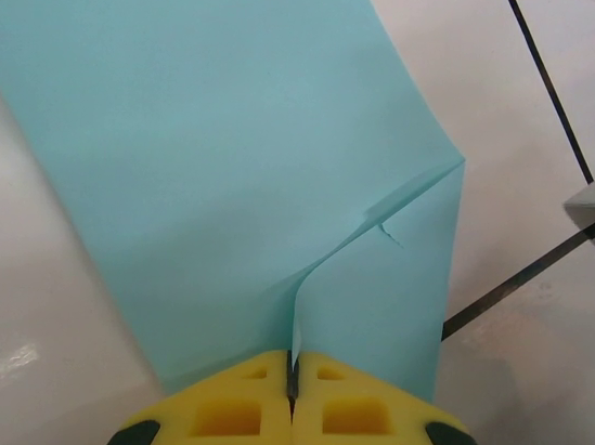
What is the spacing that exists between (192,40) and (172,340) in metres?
0.069

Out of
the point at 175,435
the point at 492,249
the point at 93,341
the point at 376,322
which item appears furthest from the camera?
the point at 492,249

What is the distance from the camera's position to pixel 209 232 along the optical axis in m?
0.095

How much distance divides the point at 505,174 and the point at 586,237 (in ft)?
0.129

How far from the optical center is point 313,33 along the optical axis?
4.49 inches

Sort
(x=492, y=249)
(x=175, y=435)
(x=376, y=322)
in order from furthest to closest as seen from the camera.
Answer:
(x=492, y=249), (x=376, y=322), (x=175, y=435)

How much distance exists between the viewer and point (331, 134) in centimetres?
11.1

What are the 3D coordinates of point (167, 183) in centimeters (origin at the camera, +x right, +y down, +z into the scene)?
(-2.9, -0.9, 9.3)

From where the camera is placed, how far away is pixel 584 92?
15.7 centimetres

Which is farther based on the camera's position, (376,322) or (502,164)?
(502,164)

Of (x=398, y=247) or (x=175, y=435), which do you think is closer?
(x=175, y=435)

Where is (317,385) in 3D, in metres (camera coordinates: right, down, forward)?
(0.003, 0.029, 0.075)

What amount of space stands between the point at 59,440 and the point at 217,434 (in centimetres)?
3.1

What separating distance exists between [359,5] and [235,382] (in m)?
0.105

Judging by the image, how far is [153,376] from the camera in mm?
86

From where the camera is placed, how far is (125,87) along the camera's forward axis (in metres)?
0.093

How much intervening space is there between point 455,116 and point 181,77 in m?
0.081

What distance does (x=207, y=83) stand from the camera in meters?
0.100

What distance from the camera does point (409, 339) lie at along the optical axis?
11.0 cm

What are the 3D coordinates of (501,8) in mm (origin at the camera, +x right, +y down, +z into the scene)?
(69, -73, 146)

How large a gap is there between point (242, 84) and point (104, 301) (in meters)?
0.059

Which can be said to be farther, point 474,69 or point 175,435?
point 474,69

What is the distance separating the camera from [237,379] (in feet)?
0.256
